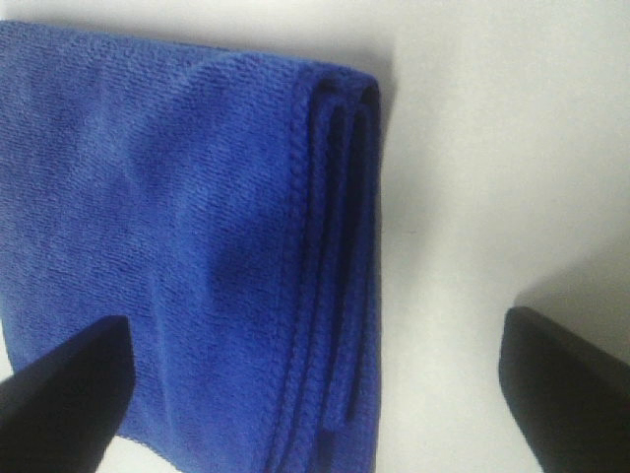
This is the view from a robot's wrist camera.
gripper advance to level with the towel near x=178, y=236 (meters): 0.037
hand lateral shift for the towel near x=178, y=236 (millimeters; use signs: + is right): -41
